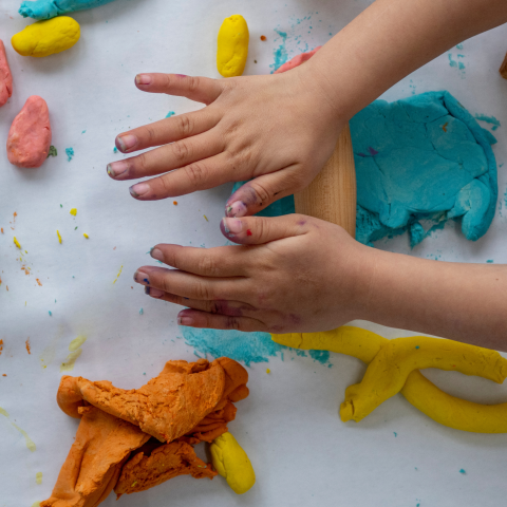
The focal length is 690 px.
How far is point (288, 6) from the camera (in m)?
0.412
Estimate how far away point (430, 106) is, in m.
0.396
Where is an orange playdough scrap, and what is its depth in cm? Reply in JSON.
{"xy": [163, 396], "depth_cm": 37.5}
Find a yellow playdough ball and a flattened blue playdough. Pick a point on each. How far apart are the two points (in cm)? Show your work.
Yellow playdough ball: at (47, 37), depth ≈ 39.8 cm
Flattened blue playdough: at (418, 168), depth ≈ 39.5 cm
Difference across the image ≈ 22.6 cm
Depth difference = 39.8 - 39.5 = 0.3 cm
Straight-line distance = √(difference across the image² + depth difference²) = √(22.6² + 0.3²) = 22.6 cm
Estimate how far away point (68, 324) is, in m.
0.404
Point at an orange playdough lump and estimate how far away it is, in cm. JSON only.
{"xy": [30, 134], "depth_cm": 39.9}
